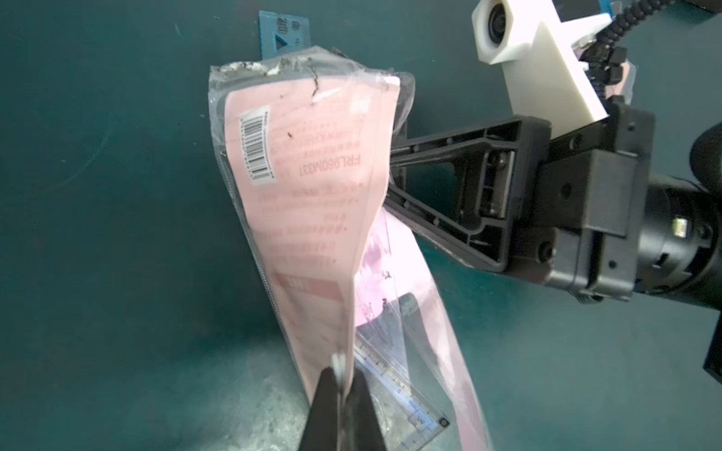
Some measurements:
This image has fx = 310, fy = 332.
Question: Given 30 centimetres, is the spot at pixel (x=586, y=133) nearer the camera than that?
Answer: Yes

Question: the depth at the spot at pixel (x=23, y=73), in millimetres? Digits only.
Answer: 123

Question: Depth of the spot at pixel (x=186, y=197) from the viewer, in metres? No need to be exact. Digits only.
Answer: 0.14

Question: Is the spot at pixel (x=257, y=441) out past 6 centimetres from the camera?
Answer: Yes

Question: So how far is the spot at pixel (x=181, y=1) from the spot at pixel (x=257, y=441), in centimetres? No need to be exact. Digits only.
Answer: 21

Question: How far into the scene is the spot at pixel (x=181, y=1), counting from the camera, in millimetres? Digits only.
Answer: 153

